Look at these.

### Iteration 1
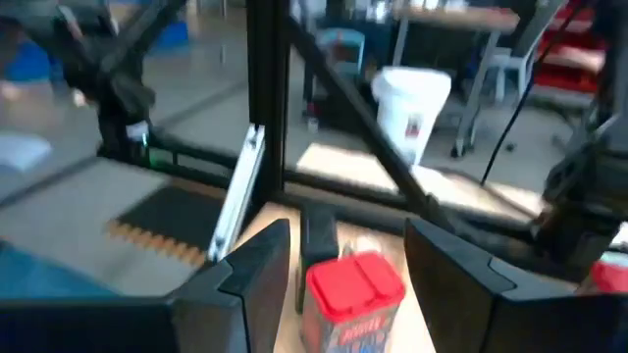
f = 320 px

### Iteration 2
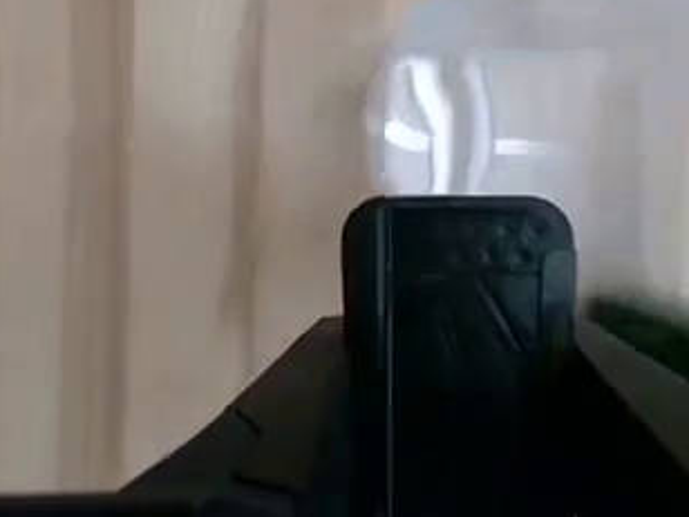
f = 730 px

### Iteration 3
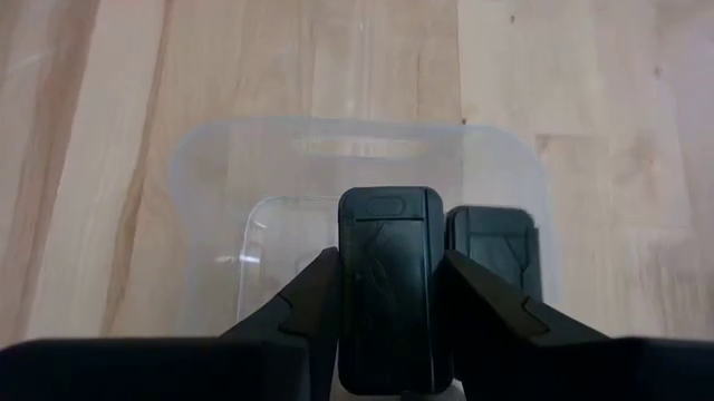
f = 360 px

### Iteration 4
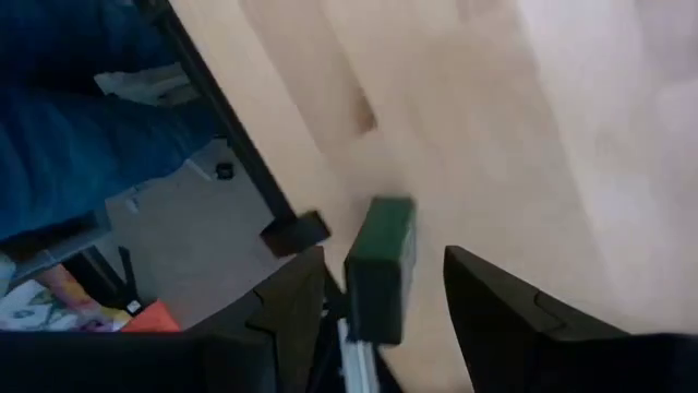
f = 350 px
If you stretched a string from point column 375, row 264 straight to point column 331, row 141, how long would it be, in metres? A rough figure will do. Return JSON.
{"estimate_m": 0.1}
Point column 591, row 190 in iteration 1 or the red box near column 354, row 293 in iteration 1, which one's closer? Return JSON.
{"estimate": "red box near column 354, row 293 in iteration 1"}
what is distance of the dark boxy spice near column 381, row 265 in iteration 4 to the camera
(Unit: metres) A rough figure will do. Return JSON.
{"estimate_m": 0.2}
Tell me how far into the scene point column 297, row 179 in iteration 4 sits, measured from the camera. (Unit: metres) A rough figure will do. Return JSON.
{"estimate_m": 0.3}
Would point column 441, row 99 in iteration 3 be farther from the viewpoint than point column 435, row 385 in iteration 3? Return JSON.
{"estimate": true}
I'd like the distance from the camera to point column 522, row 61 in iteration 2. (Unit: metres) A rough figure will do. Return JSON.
{"estimate_m": 0.3}
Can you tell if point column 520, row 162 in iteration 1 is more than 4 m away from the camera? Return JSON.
{"estimate": false}
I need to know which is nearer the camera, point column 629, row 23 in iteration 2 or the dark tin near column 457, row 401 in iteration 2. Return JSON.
{"estimate": "dark tin near column 457, row 401 in iteration 2"}
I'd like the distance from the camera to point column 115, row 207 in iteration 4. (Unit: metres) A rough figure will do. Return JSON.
{"estimate_m": 1.5}
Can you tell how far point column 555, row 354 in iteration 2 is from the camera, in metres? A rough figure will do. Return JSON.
{"estimate_m": 0.1}
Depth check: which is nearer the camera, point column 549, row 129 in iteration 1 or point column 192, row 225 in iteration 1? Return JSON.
{"estimate": "point column 192, row 225 in iteration 1"}
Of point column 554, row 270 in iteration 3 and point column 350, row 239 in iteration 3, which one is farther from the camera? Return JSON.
{"estimate": "point column 554, row 270 in iteration 3"}
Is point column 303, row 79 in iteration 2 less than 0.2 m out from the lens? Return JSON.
{"estimate": false}
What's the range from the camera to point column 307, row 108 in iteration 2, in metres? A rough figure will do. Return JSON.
{"estimate_m": 0.3}
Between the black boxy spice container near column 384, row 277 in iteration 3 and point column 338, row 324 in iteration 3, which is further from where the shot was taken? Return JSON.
{"estimate": "black boxy spice container near column 384, row 277 in iteration 3"}
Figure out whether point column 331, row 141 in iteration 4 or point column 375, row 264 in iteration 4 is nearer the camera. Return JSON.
{"estimate": "point column 375, row 264 in iteration 4"}
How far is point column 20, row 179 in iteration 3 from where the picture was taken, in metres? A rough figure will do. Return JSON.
{"estimate_m": 0.2}
